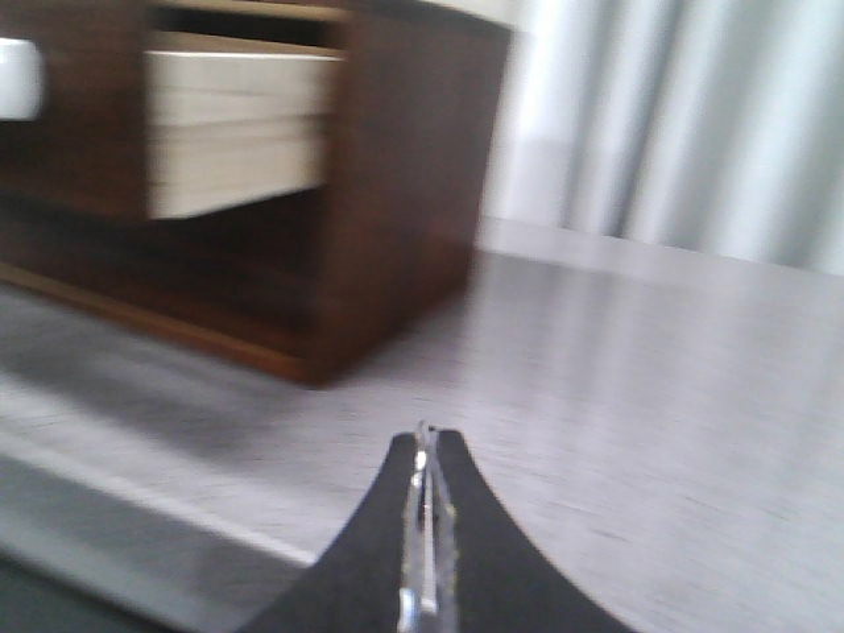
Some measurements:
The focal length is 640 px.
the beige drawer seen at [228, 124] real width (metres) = 0.066
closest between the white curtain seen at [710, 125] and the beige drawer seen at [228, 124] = beige drawer
